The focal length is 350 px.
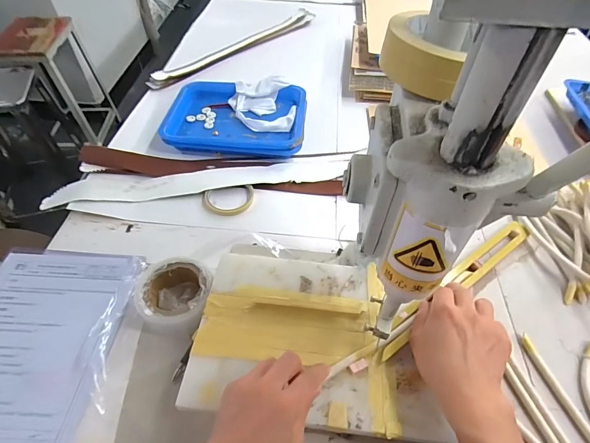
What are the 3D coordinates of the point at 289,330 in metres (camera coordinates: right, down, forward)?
(-0.006, 0.131, 0.426)

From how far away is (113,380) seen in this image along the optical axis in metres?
0.438

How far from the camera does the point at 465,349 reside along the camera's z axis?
34.3 cm

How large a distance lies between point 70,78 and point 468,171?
1836 mm

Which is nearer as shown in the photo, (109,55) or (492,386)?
(492,386)

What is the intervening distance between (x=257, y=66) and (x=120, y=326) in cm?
70.4

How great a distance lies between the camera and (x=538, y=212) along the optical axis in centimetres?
28.6

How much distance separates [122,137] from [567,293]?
798mm

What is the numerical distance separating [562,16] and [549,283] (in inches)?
17.09

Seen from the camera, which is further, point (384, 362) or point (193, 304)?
point (193, 304)

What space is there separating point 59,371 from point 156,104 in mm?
588

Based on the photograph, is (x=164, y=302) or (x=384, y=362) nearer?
(x=384, y=362)

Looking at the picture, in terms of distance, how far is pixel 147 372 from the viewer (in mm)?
446

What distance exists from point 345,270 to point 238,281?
0.145 meters

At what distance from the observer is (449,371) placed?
1.105 ft

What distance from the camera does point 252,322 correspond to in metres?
0.428

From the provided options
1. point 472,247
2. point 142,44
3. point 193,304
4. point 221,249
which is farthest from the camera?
point 142,44

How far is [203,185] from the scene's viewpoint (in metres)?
0.642

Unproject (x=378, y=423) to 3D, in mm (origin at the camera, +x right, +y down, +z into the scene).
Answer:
(86, 207, 364)

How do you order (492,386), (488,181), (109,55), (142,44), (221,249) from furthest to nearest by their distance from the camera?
(142,44) > (109,55) > (221,249) > (492,386) > (488,181)

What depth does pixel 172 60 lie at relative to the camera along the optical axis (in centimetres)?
92.4

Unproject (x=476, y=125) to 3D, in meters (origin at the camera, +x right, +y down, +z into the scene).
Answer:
(0.098, -0.052, 0.192)

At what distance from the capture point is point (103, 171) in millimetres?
653
